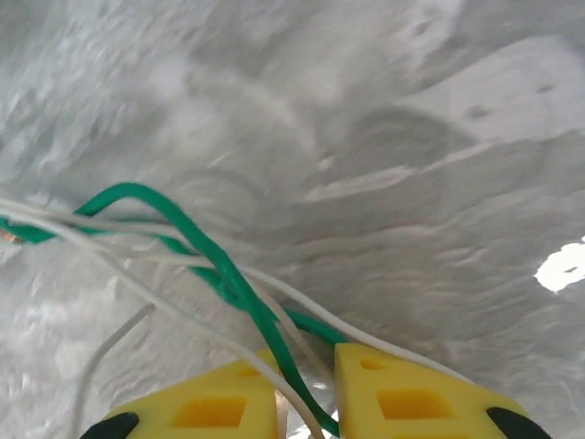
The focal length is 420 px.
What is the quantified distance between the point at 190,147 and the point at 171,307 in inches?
1.52

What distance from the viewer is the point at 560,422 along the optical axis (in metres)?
0.090

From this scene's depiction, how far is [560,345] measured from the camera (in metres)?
0.087

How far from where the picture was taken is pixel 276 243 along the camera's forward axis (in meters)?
0.095

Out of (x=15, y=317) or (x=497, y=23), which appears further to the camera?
(x=15, y=317)

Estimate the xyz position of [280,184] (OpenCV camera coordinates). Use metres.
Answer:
(-0.003, -0.008, 0.092)

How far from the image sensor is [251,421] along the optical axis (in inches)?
2.50

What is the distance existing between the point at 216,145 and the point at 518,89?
6.3 cm

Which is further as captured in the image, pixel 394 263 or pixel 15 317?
pixel 15 317

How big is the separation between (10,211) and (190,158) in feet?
0.166

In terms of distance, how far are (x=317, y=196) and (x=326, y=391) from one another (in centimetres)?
4.6

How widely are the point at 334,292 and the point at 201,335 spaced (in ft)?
0.113

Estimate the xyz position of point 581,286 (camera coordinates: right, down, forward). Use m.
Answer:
(0.059, 0.014, 0.084)

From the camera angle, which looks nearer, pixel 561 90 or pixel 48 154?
pixel 561 90

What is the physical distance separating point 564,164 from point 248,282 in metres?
0.070

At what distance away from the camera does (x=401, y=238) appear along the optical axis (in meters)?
0.089

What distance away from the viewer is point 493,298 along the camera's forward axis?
0.088 m

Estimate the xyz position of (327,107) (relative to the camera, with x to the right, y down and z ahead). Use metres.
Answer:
(0.007, -0.024, 0.087)

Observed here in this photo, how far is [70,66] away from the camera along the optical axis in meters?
0.096

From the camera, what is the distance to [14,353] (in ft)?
0.376

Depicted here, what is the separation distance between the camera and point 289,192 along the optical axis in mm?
92
